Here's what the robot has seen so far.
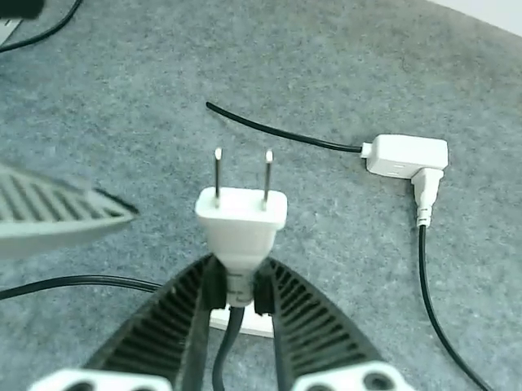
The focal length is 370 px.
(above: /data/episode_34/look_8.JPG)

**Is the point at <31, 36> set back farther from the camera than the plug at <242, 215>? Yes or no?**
Yes.

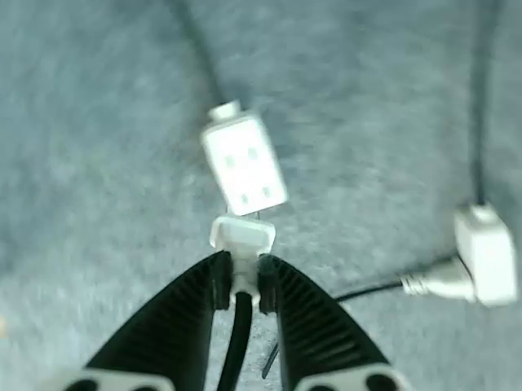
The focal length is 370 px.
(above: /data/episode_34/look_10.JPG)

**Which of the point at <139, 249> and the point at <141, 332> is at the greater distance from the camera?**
point at <139, 249>

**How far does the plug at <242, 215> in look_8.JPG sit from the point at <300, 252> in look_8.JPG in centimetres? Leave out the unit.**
14.7

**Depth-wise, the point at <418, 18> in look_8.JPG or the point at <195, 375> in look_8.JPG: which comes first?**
point at <195, 375> in look_8.JPG

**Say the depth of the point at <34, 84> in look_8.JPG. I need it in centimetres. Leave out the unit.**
28.2

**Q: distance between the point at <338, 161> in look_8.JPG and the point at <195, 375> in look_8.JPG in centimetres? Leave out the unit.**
20.9

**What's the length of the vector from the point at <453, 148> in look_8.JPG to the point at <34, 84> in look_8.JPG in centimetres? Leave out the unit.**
32.7

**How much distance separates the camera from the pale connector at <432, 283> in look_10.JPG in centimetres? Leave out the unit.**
22.7

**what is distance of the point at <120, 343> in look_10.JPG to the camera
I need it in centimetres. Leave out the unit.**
8.5

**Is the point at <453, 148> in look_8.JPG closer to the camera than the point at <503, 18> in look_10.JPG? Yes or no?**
No.

